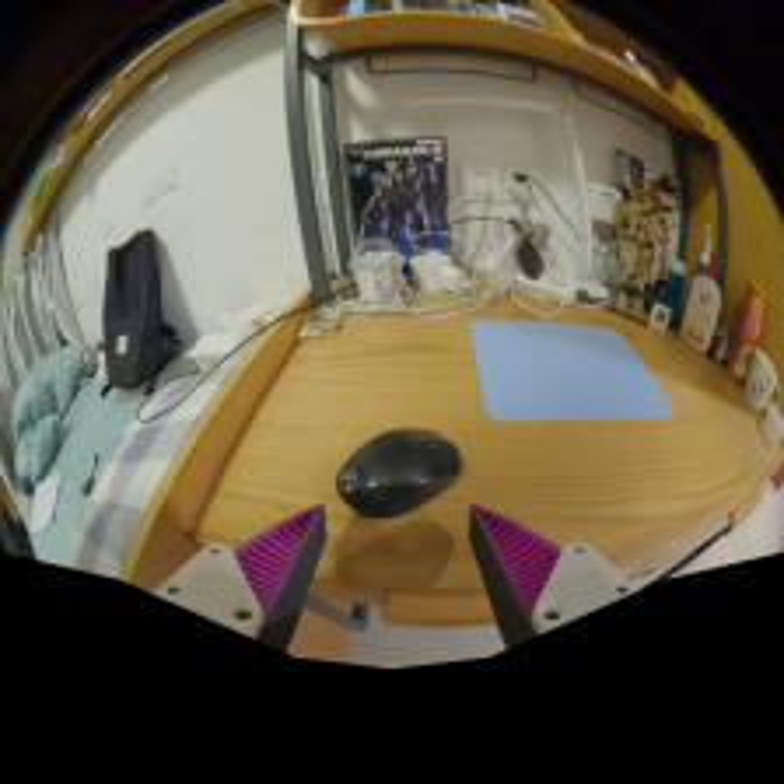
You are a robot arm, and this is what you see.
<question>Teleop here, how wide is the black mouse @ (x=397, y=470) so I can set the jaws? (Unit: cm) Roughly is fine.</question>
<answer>6 cm</answer>
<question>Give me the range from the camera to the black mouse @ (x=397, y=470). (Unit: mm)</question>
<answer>217 mm</answer>
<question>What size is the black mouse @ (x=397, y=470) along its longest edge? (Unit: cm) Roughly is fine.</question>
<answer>9 cm</answer>
